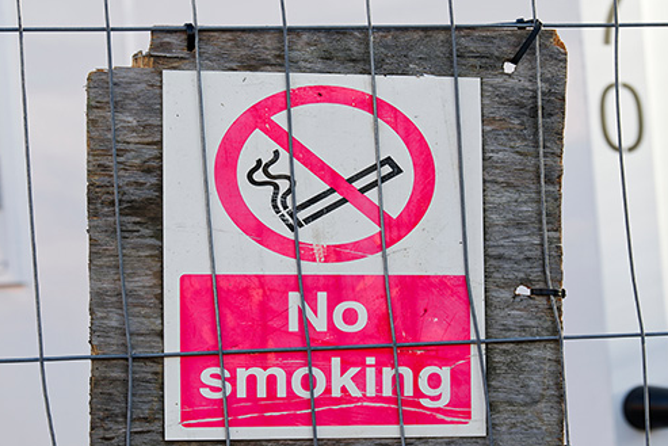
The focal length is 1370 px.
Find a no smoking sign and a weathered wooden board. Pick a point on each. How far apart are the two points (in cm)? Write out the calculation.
No smoking sign: at (334, 250), depth ≈ 67.2 cm
Weathered wooden board: at (503, 273), depth ≈ 68.7 cm
Offset in the image plane ≈ 8.6 cm
Depth offset = 68.7 − 67.2 = 1.5 cm
Distance = √(offset in the image plane² + depth offset²) = √(8.6² + 1.5²) = 8.7 cm
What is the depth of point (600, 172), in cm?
99.3
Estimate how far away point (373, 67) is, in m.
0.670
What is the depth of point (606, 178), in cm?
99.6
